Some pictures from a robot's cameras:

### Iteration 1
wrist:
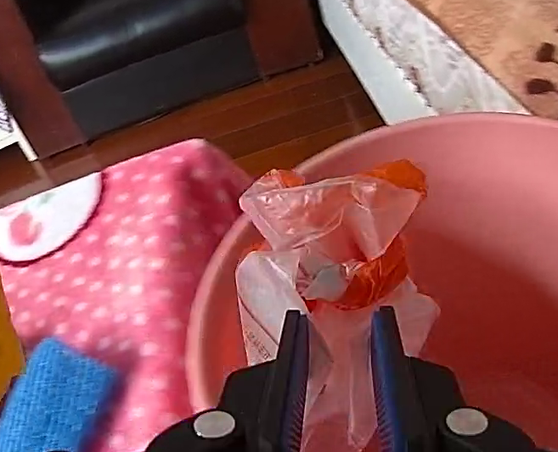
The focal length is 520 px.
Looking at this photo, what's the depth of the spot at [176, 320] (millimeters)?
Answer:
Roughly 261 mm from the viewpoint.
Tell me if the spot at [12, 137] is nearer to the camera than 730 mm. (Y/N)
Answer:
N

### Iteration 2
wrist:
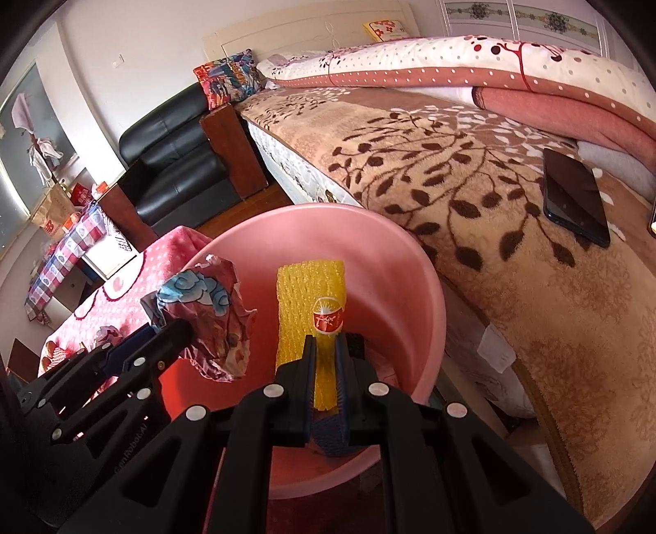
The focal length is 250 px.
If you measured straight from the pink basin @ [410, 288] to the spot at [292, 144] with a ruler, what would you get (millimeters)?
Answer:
Roughly 431 mm.
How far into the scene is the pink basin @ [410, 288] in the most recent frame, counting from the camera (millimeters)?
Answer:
The pink basin @ [410, 288] in the most recent frame sits about 174 mm away.
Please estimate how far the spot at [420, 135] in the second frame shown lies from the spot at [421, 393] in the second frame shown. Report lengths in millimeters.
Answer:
~313 mm
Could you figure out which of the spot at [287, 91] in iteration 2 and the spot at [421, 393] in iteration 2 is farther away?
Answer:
The spot at [287, 91] in iteration 2 is further.
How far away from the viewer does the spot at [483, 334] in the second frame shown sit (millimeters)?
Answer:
It's roughly 160 mm from the lens.
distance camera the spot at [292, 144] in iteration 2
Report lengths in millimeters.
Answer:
471 mm or so.
